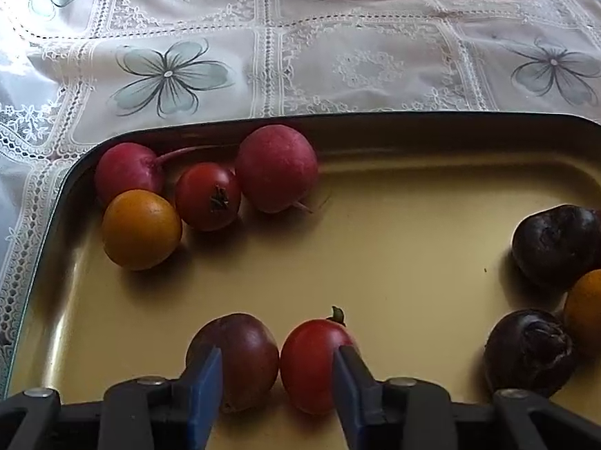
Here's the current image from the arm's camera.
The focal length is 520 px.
(1) Let's figure out how wide the orange fruit at [143, 228] is.
Solution: 3.7 cm
(2) please estimate depth for the gold tray at [419, 201]
Solution: 26.4 cm
(3) Estimate how far the red tomato at [308, 350] lies from the gold tray at [419, 201] in the physical scene.
Solution: 11.3 cm
(4) How far does the camera sit from the red tomato at [308, 350]?
Solution: 19.3 cm
